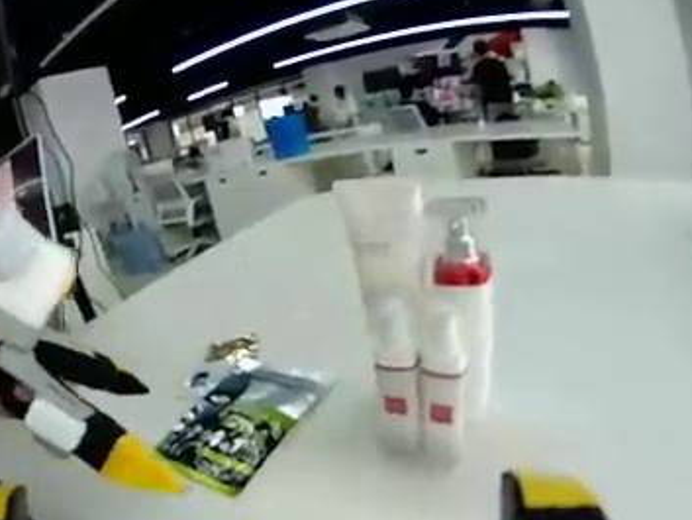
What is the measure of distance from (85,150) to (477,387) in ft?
16.347

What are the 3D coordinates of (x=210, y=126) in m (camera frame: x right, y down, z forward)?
(-1.793, -1.888, 5.269)

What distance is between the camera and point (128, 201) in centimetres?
376.5

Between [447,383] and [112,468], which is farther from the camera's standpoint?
[447,383]

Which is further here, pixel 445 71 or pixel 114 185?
pixel 445 71

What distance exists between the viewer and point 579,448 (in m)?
0.242

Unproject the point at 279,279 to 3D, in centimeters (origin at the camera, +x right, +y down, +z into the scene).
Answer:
(-10.9, 3.2, 66.5)

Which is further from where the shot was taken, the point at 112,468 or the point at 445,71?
the point at 445,71

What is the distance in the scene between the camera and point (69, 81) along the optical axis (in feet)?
12.449

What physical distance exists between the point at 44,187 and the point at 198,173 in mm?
2947

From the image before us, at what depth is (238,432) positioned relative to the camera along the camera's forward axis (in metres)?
0.322

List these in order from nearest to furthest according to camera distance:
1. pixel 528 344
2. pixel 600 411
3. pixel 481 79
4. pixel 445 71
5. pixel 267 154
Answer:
pixel 600 411, pixel 528 344, pixel 267 154, pixel 481 79, pixel 445 71

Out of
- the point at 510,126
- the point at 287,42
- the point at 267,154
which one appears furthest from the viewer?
the point at 287,42

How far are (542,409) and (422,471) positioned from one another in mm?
113

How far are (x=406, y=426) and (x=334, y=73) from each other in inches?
224.82

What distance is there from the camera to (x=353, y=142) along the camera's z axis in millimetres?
3228

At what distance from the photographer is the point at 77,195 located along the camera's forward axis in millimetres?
3870

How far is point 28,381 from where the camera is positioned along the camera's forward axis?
17.5 centimetres

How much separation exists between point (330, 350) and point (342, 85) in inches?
215.02

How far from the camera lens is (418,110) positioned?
11.418ft

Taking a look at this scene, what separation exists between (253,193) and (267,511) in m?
2.939

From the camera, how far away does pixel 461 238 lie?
25.4 cm

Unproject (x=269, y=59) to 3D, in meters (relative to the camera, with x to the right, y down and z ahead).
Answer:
(-0.943, -2.834, 5.230)
